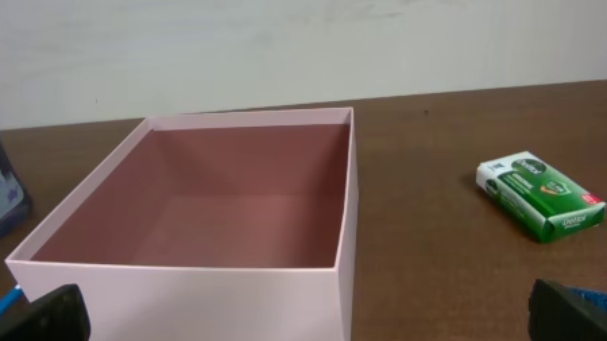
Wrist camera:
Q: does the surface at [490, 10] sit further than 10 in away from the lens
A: Yep.
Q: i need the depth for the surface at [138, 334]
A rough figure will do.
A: Approximately 0.27 m.
